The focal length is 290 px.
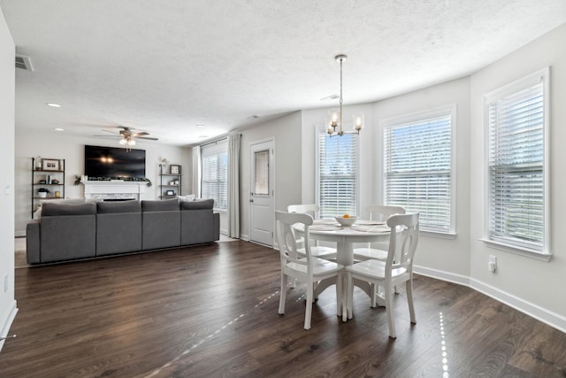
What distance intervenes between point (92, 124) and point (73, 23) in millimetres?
4369

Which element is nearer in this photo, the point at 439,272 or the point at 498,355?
the point at 498,355

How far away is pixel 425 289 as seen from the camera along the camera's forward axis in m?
3.37

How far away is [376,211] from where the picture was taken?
355cm

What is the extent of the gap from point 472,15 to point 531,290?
99.7 inches

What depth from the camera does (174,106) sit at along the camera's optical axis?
4.92 meters

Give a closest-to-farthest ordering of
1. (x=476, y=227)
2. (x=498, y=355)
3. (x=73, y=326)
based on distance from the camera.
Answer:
(x=498, y=355) < (x=73, y=326) < (x=476, y=227)

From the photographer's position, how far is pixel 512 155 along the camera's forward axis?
9.79 feet

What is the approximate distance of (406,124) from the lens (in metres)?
4.17

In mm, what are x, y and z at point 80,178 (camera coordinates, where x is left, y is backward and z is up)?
(5406, -7641, 283)

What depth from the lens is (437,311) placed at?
9.01 ft

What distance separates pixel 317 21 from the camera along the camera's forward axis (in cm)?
242

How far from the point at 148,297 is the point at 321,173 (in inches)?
124

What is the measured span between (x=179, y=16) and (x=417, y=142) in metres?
3.33

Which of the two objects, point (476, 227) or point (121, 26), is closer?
point (121, 26)

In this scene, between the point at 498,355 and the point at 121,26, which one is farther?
the point at 121,26

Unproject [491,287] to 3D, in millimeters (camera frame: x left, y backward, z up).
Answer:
(-2309, -3180, -1088)

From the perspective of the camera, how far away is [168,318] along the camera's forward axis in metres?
2.57

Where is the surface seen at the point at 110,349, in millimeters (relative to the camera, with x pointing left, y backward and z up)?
(1240, -2068, -1154)

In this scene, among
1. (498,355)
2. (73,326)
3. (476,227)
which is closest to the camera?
(498,355)

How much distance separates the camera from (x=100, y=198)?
774 cm

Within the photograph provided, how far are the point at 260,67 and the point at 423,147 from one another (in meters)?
2.46

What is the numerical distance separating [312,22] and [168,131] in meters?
5.49
